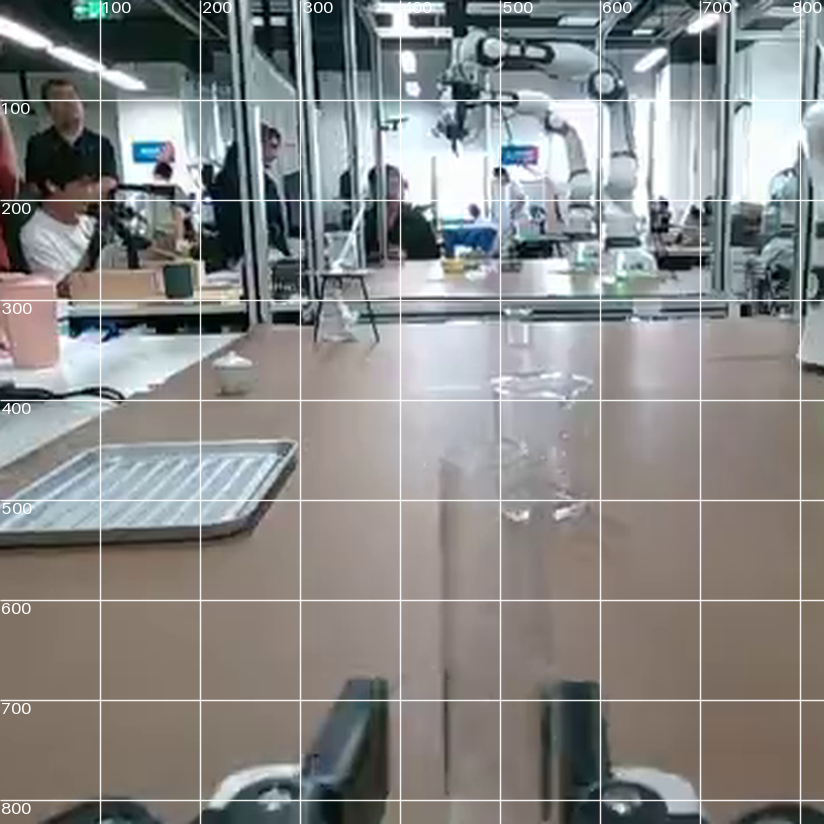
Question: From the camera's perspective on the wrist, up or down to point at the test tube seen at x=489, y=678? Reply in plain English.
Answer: In the camera picture, the jaws need to travel toward the test tube seen at x=489, y=678 by going up.

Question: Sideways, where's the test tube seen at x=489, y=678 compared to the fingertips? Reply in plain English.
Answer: Compared with the fingertips, the test tube seen at x=489, y=678 sits off to the side by 4 mm to the right.

